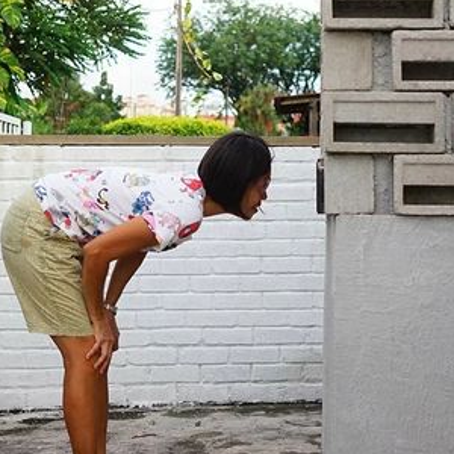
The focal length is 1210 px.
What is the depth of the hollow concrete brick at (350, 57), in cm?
333.8
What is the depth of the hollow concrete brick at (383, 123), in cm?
330.1
